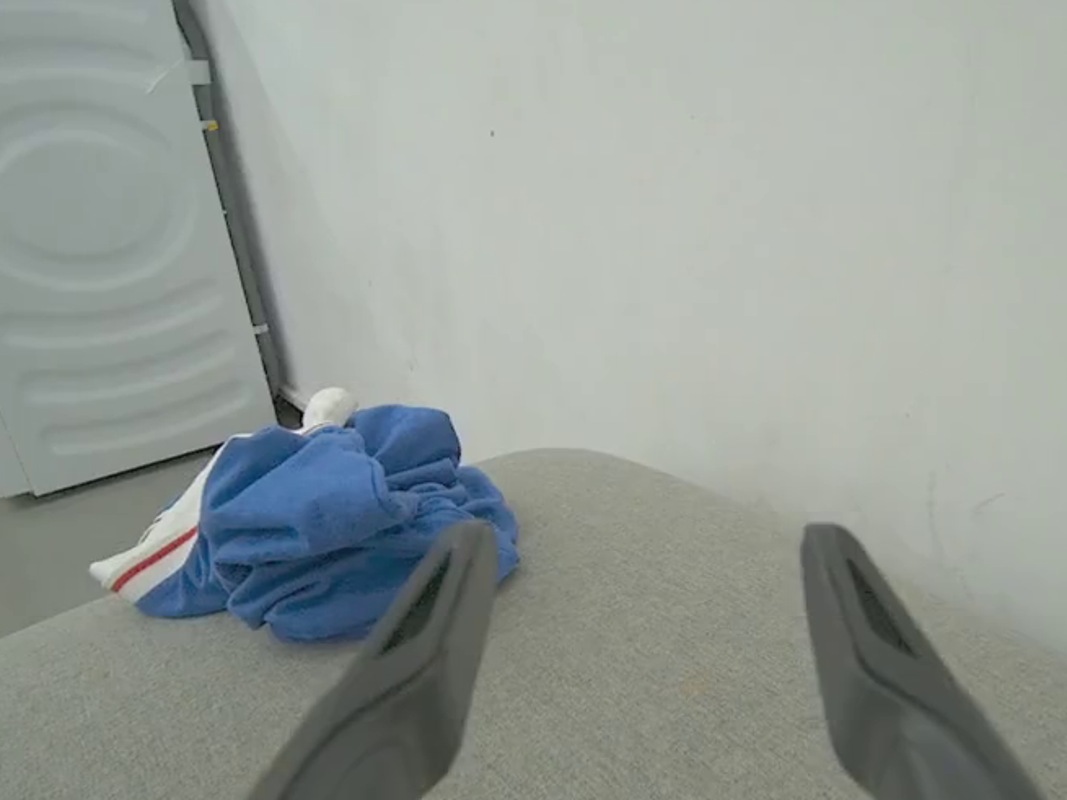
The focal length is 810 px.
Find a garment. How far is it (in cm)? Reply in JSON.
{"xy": [320, 505], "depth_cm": 33.5}
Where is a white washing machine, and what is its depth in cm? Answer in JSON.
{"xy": [44, 256], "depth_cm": 127.1}
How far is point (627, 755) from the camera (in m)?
0.299
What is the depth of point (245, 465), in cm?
36.1
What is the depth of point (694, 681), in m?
0.338
